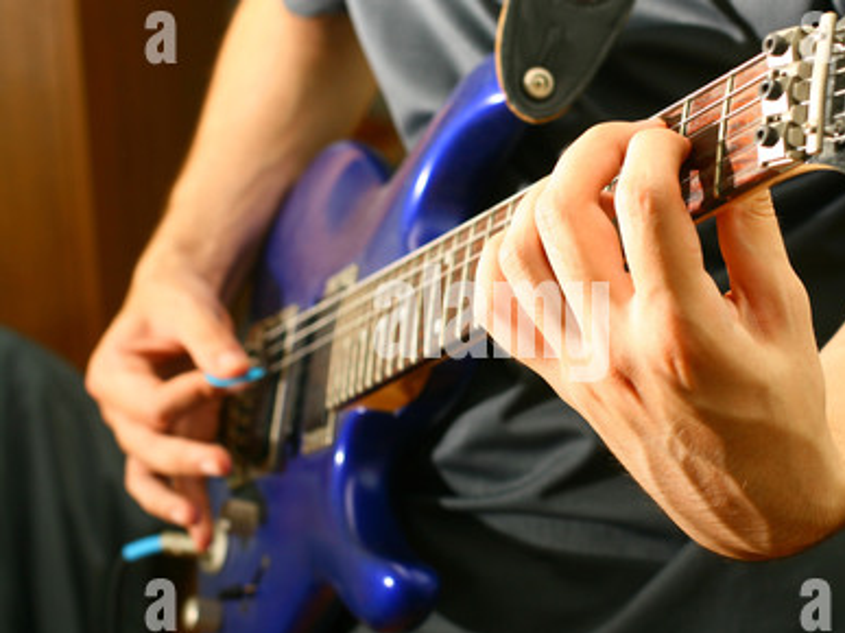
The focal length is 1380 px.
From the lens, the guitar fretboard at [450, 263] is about ninety-one centimetres away.
